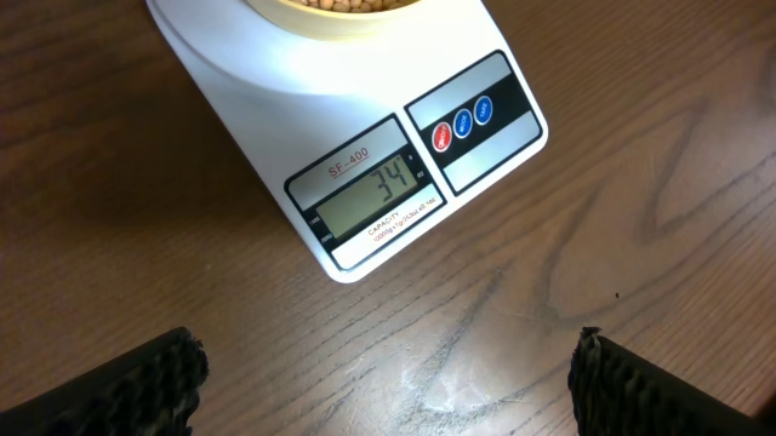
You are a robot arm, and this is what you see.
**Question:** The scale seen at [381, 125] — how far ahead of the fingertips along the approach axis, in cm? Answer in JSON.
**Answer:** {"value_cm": 12.6}

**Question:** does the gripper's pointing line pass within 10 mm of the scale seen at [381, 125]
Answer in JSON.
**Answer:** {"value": false}

